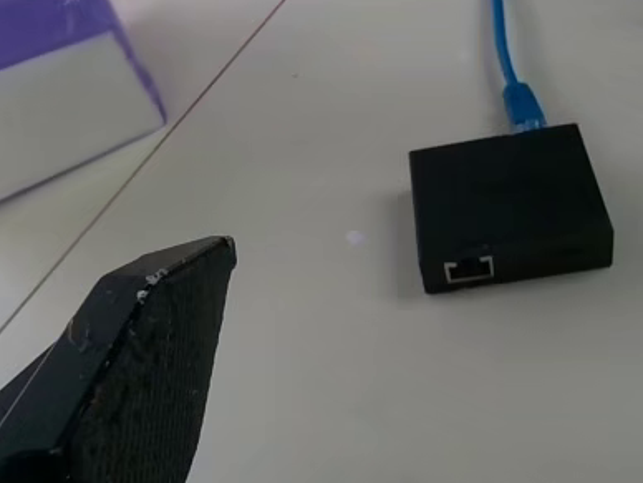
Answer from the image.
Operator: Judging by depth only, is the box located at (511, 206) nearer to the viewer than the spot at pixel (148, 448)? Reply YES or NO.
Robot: NO
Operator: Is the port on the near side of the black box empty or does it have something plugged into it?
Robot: The port on the near side is empty.
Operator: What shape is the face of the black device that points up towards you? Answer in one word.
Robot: Square
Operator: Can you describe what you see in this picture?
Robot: A small black box with a blue cable plugged into it sits on a white surface, with a black gripper finger at the lower left and a purple and white item at the upper left.
